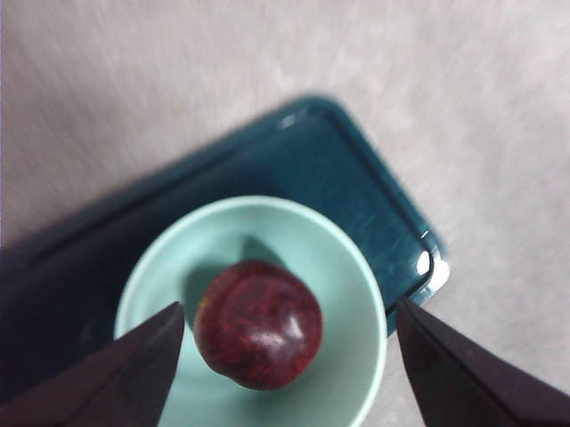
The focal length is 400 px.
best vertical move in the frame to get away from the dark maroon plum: up
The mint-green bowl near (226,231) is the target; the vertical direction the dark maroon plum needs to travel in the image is up.
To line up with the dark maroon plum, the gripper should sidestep left.
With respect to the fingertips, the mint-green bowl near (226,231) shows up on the left side of the frame.
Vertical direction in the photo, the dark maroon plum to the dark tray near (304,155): up.
